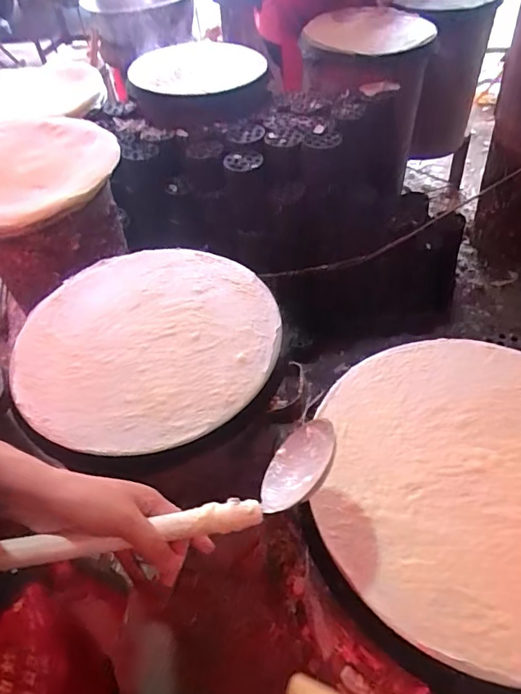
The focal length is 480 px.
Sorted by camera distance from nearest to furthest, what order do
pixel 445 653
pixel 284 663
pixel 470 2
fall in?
pixel 445 653, pixel 284 663, pixel 470 2

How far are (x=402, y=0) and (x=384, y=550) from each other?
176.1 centimetres

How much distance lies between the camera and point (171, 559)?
38.4 cm

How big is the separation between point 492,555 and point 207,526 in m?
0.28

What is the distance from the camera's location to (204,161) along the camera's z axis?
4.204ft

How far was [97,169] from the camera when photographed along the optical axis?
0.96 m

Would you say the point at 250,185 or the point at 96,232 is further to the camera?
the point at 250,185

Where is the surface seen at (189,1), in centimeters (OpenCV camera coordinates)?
(-30.3, -148.3, 207.1)

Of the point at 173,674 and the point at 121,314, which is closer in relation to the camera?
the point at 121,314

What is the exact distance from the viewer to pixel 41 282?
1006 millimetres

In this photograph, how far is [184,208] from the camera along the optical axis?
1344 mm

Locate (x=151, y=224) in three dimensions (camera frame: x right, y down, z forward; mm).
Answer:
(-309, -349, 1372)

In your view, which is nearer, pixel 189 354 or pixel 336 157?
pixel 189 354

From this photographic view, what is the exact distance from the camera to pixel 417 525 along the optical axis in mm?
482

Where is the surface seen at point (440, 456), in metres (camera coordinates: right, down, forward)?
(0.197, 0.120, 0.529)

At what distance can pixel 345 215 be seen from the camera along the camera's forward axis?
1237 mm

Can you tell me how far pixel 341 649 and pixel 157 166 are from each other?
3.889 feet

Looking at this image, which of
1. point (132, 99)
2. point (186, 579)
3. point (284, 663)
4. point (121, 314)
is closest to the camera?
point (121, 314)

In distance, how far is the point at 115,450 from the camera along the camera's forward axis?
57.9 centimetres

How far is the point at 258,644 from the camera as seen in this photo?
1154 millimetres

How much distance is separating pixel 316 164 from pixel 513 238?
3.307ft

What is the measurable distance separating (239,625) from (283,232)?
1.00 meters

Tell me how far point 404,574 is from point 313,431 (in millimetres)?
157
